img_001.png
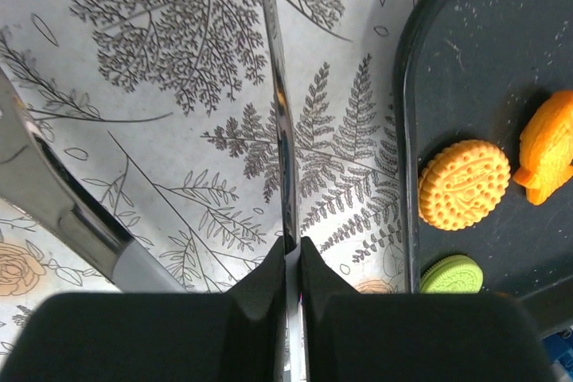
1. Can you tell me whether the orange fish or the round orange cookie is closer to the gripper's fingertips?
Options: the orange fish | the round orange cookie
the round orange cookie
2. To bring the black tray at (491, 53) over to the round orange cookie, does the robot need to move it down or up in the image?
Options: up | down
down
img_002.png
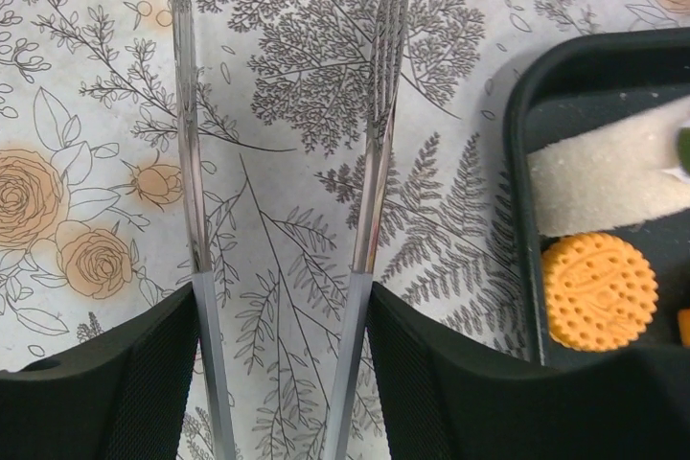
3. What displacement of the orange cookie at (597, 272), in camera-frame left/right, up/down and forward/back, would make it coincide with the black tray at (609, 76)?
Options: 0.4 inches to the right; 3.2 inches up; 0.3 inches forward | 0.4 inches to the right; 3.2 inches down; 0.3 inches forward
0.4 inches to the right; 3.2 inches up; 0.3 inches forward
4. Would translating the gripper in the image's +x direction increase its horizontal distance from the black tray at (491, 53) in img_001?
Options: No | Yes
No
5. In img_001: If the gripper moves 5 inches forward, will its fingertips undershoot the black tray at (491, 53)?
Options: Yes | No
No
